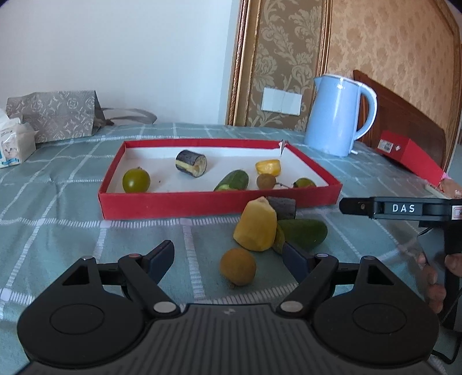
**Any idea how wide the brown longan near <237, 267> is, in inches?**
Maybe 1.3in.

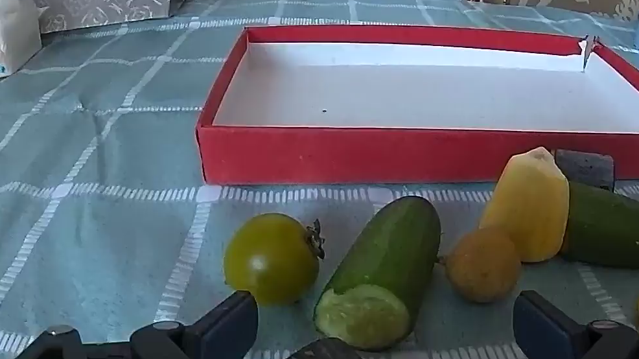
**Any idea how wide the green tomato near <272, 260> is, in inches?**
Maybe 1.4in.

